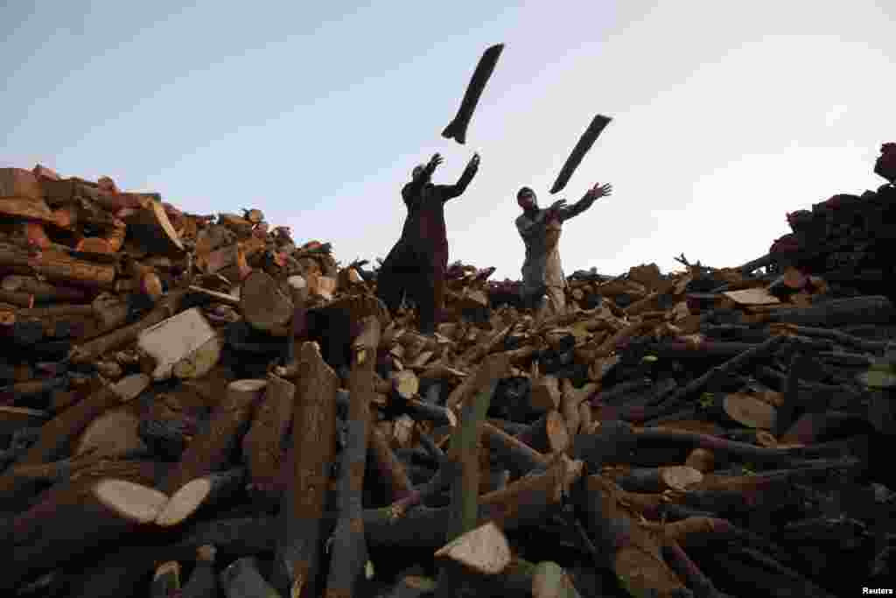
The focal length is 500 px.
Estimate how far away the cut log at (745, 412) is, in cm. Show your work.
Opposite edges: (723, 399), (774, 419)
Physical size ≈ 36.4 cm
Apparent size = √((774 - 723)² + (419 - 399)²) = 55 px
Distance from the camera = focal length · physical size / apparent size = 500 · 36.4 / 55 = 330.9 cm
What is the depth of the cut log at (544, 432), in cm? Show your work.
Opposite edges: (518, 437), (573, 437)
Physical size ≈ 33.6 cm
Apparent size = 573 - 518 = 55 px
Distance from the camera = focal length · physical size / apparent size = 500 · 33.6 / 55 = 305.5 cm
